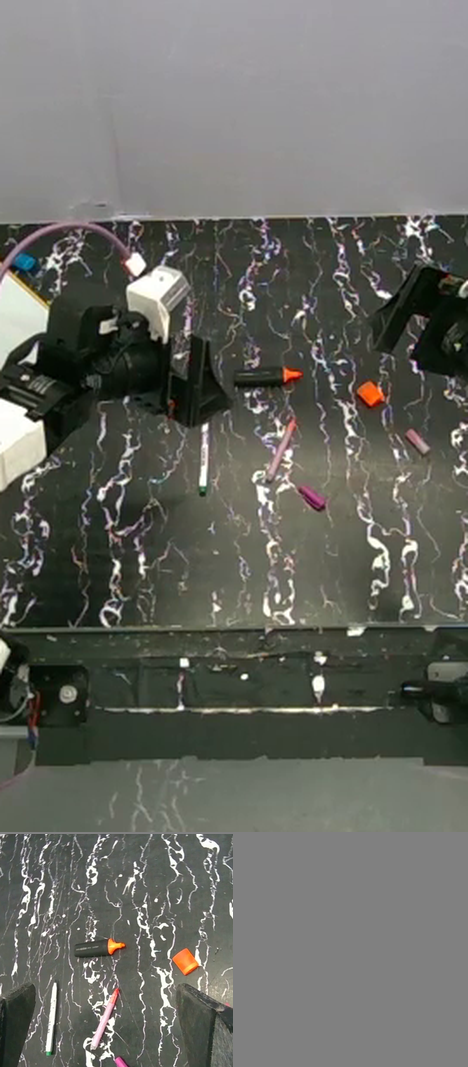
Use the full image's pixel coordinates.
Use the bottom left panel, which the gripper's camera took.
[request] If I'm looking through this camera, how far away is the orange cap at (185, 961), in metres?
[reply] ~0.364 metres
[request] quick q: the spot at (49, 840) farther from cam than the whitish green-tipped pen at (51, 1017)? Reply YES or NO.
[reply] YES
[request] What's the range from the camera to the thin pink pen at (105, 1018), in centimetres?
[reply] ~40.3 centimetres
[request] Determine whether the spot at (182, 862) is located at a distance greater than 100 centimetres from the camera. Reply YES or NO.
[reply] NO
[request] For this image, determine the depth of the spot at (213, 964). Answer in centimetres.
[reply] ~36.1 centimetres
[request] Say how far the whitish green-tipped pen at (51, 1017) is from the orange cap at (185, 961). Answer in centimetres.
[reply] ~25.6 centimetres
